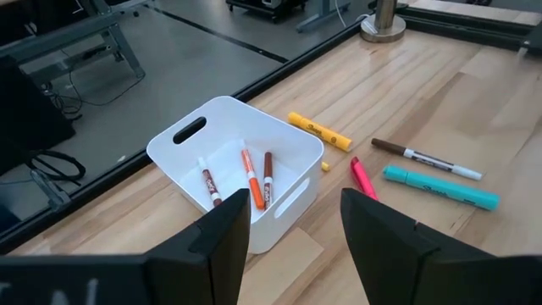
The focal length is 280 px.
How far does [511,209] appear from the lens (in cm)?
30.4

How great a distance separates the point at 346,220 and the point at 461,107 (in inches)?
17.31

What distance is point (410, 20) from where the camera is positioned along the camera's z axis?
62.5 cm

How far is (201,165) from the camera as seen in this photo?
15.94 inches

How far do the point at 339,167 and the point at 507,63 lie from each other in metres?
0.394

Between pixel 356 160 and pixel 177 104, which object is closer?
pixel 356 160

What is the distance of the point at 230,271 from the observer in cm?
7.6

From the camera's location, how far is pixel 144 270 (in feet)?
0.114

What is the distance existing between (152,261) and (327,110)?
458 mm

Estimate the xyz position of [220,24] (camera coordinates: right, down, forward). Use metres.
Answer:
(-0.607, -1.496, 3.139)

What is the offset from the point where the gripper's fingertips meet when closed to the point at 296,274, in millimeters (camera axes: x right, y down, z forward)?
(15, 108, 181)

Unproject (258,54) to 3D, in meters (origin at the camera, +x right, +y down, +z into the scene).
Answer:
(-0.134, -0.922, 2.513)

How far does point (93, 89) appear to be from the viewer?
2.475 meters

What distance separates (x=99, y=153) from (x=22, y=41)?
1089mm

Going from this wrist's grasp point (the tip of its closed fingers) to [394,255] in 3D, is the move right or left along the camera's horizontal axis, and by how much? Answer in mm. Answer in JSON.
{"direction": "right", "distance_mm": 20}

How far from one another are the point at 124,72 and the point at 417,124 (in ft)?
9.370

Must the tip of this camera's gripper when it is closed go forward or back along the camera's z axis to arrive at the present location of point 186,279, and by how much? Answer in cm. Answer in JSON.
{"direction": "back", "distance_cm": 6.2}

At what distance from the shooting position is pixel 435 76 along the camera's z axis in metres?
0.494

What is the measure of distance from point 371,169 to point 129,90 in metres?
2.514

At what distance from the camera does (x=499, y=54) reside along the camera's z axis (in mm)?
513

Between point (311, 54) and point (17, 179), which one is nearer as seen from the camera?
point (311, 54)

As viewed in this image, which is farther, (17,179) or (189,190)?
(17,179)

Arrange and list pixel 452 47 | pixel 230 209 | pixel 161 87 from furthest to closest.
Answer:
pixel 161 87
pixel 452 47
pixel 230 209

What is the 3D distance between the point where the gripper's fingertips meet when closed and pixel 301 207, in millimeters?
214

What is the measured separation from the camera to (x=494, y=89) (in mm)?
447

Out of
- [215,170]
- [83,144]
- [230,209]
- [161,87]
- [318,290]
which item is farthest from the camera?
[161,87]

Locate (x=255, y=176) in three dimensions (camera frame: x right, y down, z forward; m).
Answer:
(-0.025, 0.030, 0.379)
